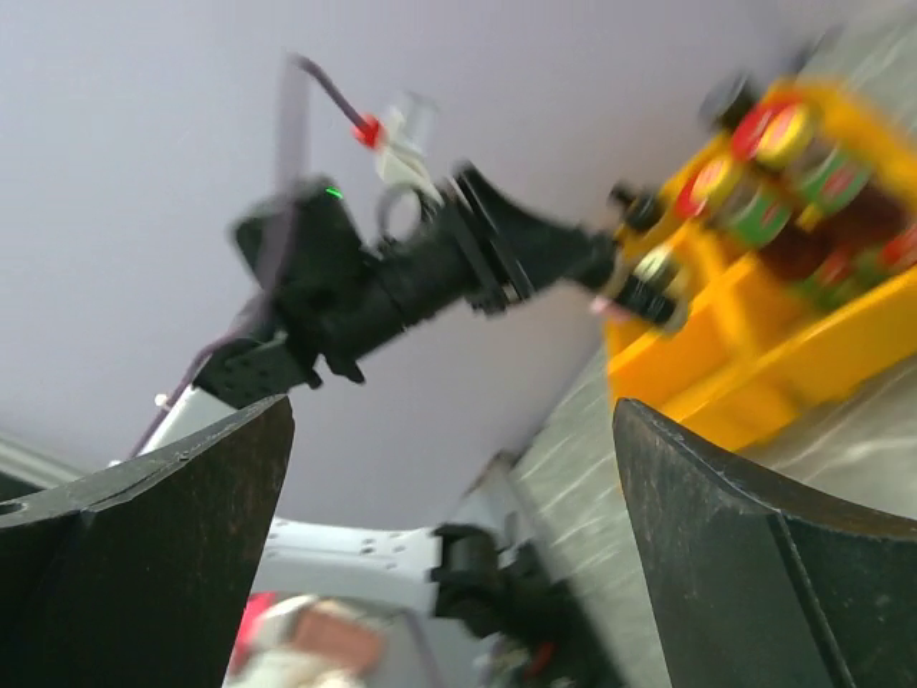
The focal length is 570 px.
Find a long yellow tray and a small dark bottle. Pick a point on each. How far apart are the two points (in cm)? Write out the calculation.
Long yellow tray: pixel (755, 359), depth ~ 43.7 cm
Small dark bottle: pixel (641, 207), depth ~ 65.5 cm
Difference in the image plane ~ 17.1 cm
Depth difference = 65.5 - 43.7 = 21.8 cm
Total distance = sqrt(difference in the image plane**2 + depth difference**2) = sqrt(17.1**2 + 21.8**2) = 27.7 cm
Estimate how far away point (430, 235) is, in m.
0.383
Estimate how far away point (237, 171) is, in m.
0.679
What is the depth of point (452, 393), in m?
0.824
